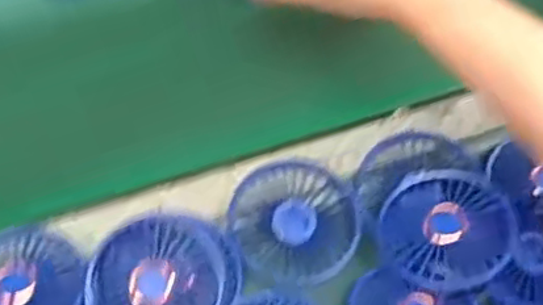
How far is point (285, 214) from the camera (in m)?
0.530
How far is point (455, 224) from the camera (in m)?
0.503
